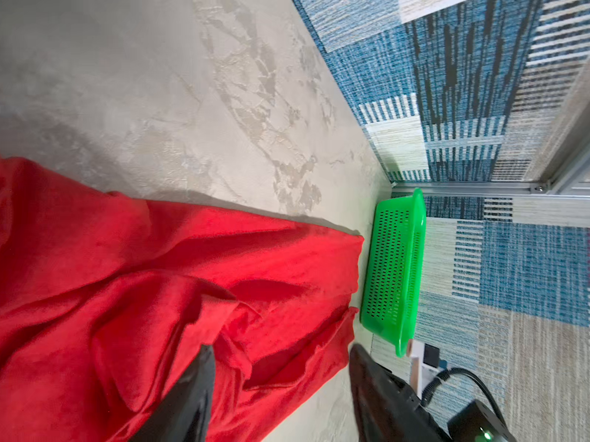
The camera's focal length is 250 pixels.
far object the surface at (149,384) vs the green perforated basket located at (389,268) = the green perforated basket located at (389,268)
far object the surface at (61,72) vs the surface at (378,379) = the surface at (61,72)
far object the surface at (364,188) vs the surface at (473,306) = the surface at (473,306)
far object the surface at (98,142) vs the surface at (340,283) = the surface at (340,283)
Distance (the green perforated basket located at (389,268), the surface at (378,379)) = 55.9 centimetres
